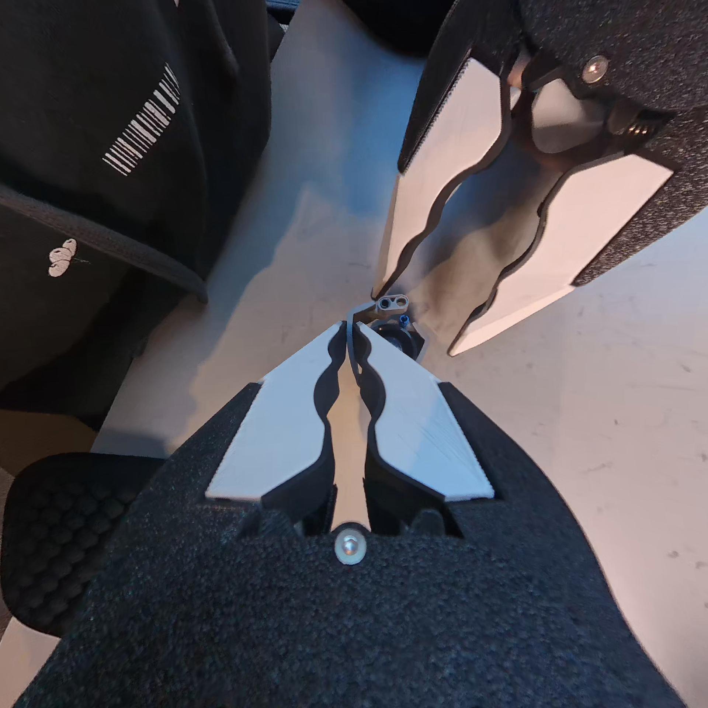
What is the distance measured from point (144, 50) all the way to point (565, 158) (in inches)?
7.20

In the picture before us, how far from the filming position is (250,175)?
0.699 feet

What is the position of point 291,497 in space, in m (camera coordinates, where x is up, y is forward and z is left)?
(-0.032, 0.066, 0.014)

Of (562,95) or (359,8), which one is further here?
(359,8)

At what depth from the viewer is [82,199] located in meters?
0.13

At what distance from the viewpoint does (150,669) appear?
0.128 ft

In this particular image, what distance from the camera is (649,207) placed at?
0.313ft

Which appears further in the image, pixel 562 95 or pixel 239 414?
pixel 562 95

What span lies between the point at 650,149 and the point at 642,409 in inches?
5.45

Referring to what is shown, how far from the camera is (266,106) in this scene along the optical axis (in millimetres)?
187

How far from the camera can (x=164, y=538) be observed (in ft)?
0.18

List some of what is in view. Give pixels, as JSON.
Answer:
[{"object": "grey bracket", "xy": [354, 318]}]

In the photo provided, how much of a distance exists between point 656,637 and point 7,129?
0.37m

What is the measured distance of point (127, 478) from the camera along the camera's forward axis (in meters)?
0.21

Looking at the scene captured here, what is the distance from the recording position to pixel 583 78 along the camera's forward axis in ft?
0.29

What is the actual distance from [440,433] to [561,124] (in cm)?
13.1

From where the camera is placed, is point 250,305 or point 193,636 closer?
point 193,636

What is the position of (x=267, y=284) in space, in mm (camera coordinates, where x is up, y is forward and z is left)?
(50, 213, 62)
